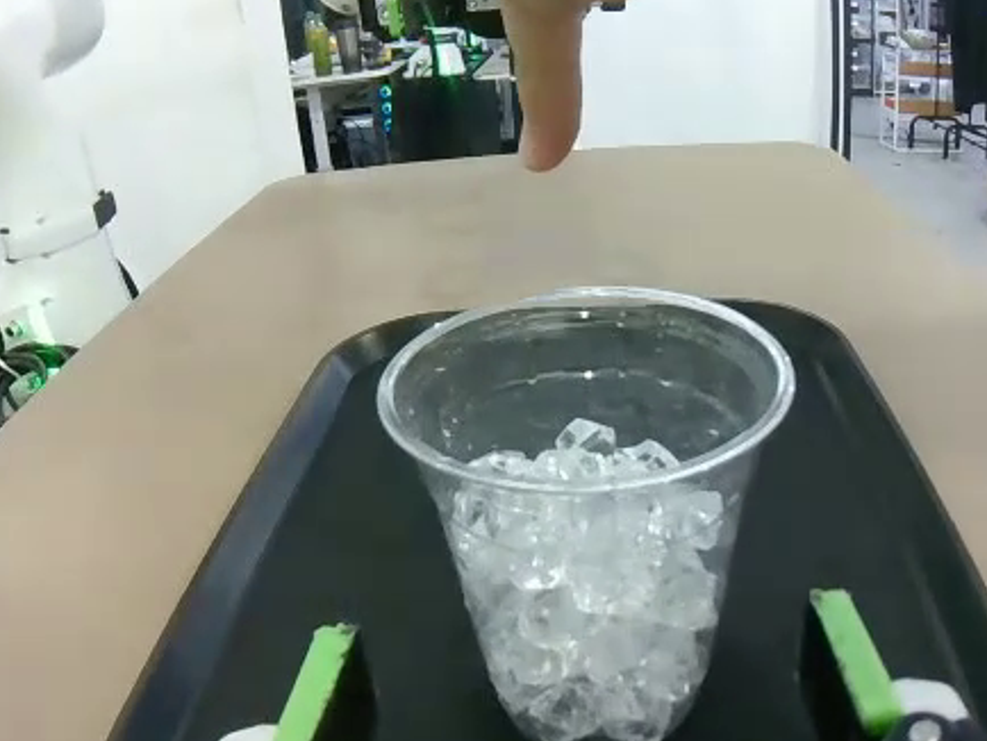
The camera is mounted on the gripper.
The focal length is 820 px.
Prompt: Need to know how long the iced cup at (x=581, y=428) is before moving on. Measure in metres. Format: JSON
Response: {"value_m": 0.110}

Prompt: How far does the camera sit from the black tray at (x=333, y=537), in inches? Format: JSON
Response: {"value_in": 12.0}

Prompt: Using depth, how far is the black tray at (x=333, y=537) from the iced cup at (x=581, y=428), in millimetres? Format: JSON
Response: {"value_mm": 131}

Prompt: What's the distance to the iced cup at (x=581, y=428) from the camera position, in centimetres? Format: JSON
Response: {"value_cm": 22.3}

